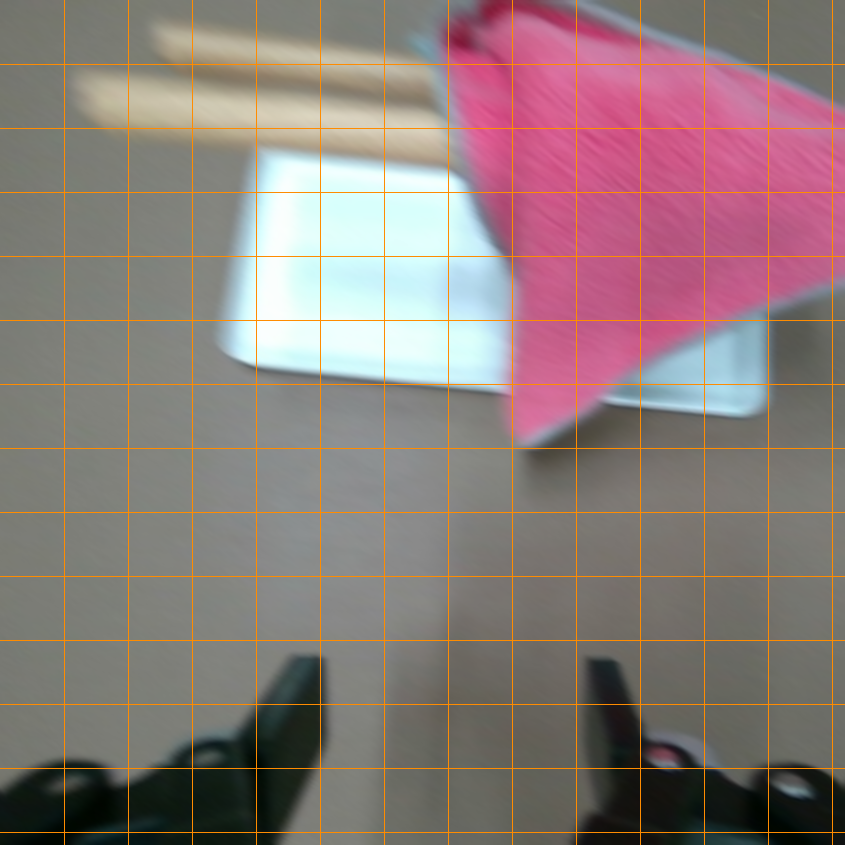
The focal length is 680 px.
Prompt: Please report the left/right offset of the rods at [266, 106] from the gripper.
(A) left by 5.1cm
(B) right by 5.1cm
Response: (A)

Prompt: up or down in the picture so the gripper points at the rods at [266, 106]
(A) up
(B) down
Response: (A)

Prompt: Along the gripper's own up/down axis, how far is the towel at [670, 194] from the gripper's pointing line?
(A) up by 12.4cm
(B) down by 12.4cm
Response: (A)

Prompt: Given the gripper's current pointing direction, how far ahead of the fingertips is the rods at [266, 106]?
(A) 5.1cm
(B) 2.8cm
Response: (B)

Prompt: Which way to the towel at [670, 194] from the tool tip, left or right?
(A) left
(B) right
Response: (B)

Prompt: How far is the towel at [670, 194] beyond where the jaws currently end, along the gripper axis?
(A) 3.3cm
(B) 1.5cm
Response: (A)

